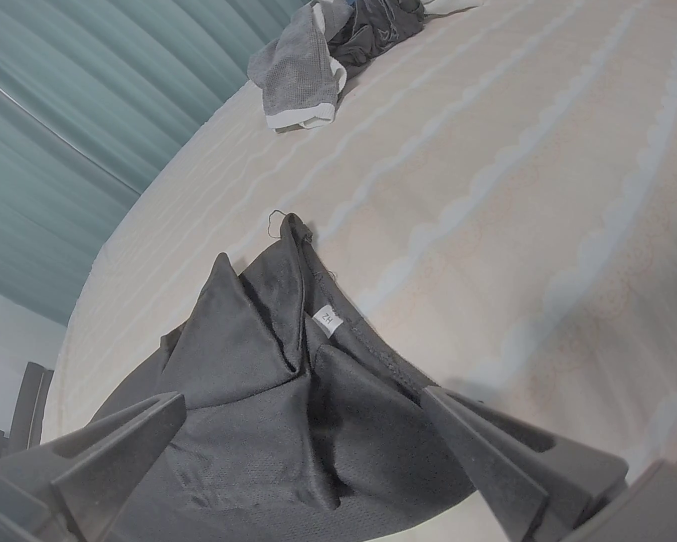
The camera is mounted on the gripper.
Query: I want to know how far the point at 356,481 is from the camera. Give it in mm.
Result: 94 mm
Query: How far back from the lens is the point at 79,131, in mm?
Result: 888 mm
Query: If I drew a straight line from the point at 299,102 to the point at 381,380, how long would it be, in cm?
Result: 33.9 cm
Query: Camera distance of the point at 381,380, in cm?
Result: 12.0 cm
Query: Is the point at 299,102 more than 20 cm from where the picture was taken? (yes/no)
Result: yes
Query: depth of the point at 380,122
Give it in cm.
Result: 23.7 cm
